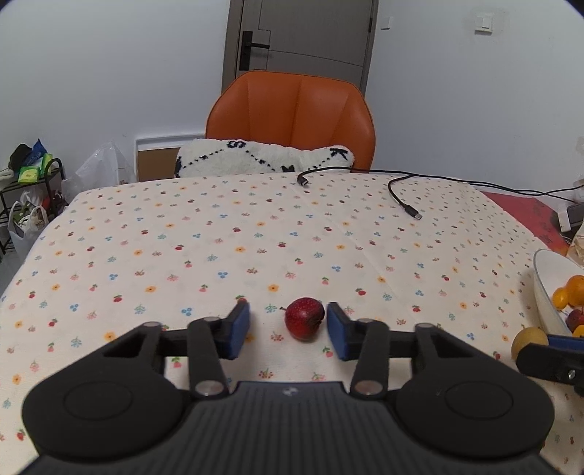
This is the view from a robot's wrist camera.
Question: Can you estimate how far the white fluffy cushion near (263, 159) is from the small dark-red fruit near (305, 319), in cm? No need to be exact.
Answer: About 59cm.

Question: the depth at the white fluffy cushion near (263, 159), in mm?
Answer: It's about 673mm away.

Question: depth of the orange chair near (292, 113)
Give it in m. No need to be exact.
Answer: 0.75m, roughly.

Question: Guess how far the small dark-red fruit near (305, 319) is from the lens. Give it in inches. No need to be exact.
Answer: That's 6in.

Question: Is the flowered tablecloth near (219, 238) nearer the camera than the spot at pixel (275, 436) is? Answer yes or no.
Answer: No.

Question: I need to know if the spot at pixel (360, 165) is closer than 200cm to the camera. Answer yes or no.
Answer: Yes.

